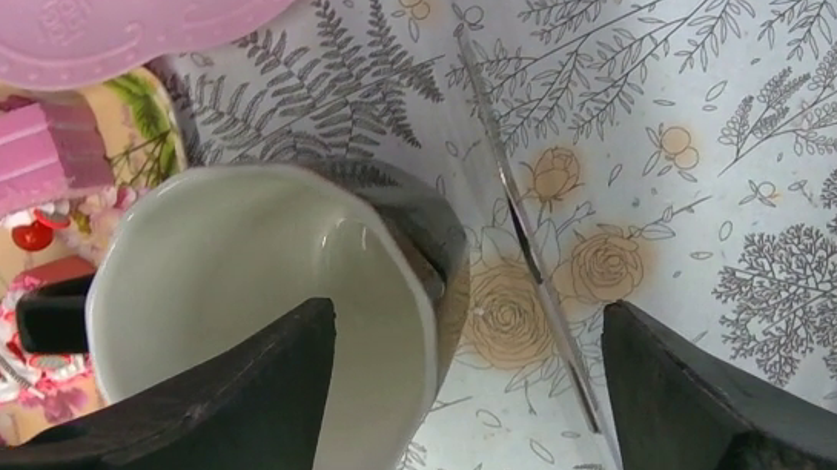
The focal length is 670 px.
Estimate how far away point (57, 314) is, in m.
0.17
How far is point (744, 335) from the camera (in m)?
0.25
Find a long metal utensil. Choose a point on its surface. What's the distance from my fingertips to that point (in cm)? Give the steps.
Where the fingertips would meet: at (466, 318), depth ≈ 14.9 cm
Long metal utensil: at (565, 343), depth ≈ 25.4 cm
Forward = object depth − fingertip depth = 25.4 − 14.9 = 10.5 cm
Right of the fingertips ≈ 3.7 cm
Down from the fingertips ≈ 2.2 cm
Distance = √(forward² + right² + down²) = √(10.5² + 3.7² + 2.2²) = 11.3 cm
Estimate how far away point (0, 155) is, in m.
0.24
